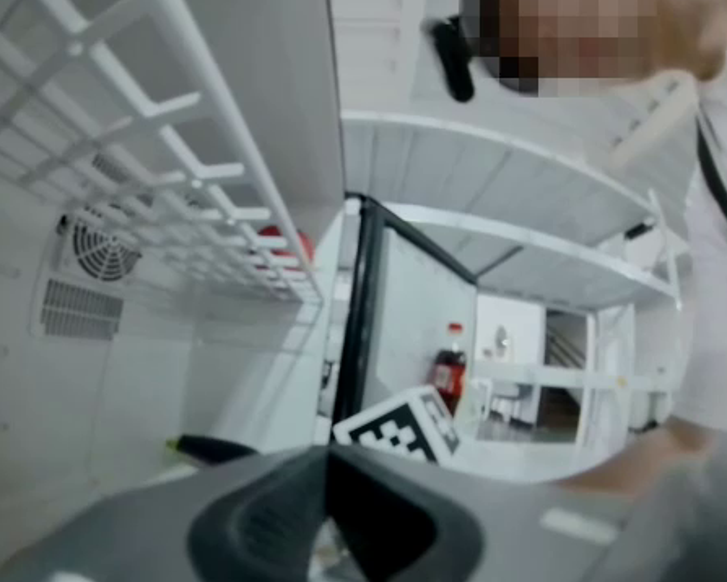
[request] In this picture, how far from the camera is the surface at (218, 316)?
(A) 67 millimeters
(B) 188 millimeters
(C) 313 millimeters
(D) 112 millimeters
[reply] (C)
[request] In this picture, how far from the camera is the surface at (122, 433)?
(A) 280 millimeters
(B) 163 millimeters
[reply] (B)
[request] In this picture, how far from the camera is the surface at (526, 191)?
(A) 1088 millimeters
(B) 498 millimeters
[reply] (A)
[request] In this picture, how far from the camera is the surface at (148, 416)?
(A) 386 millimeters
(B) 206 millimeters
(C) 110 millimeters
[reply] (B)
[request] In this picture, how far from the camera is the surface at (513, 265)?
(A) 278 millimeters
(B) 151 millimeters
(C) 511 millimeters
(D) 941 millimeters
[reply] (D)
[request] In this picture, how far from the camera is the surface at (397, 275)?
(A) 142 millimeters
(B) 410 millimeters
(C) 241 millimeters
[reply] (B)
